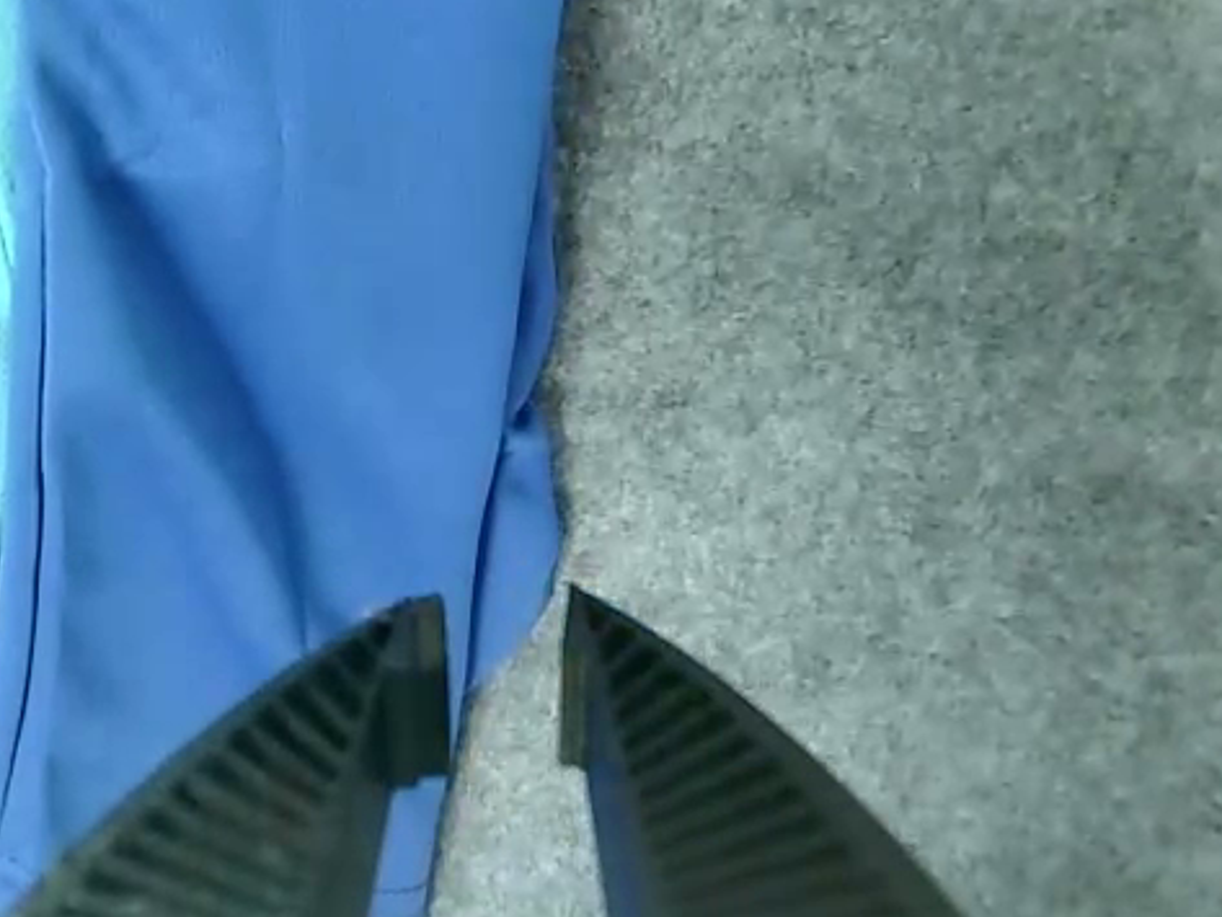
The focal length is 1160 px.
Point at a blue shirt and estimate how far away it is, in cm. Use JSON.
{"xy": [285, 290], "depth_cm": 18.4}
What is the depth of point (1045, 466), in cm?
23.8
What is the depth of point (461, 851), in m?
0.25
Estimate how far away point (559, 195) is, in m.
0.23
